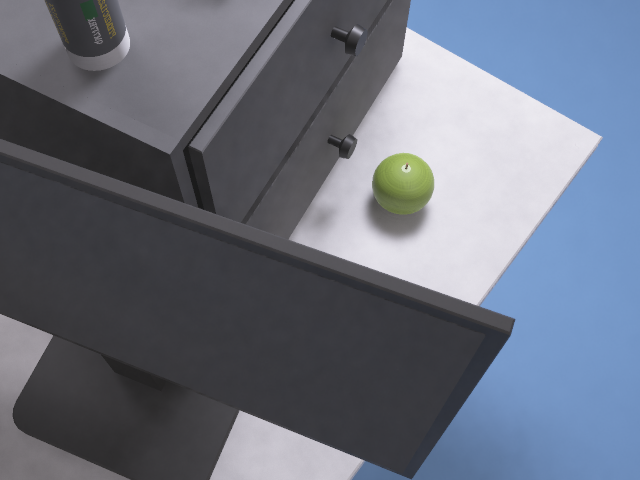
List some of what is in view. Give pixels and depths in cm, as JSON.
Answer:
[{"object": "monitor", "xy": [165, 308], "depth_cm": 47.9}]

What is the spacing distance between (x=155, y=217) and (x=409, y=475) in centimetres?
37.5

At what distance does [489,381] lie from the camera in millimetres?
1633

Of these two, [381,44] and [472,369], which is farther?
[381,44]

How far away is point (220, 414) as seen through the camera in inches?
30.35

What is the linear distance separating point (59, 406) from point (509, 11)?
5.717 feet

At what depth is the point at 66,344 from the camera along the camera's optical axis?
803mm

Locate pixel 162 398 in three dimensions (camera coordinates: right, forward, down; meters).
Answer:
(-0.163, 0.778, 0.164)

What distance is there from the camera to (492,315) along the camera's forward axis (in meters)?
0.326

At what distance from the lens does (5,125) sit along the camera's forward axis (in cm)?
62.7

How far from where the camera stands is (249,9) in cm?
57.1

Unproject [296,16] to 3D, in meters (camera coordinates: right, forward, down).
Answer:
(-0.018, 0.587, -0.173)

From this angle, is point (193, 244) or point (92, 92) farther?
point (92, 92)

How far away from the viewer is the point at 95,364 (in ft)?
2.602

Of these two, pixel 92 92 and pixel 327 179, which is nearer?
pixel 92 92

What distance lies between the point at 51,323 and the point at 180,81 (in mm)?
254

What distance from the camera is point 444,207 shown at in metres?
0.894

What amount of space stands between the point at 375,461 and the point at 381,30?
457 mm
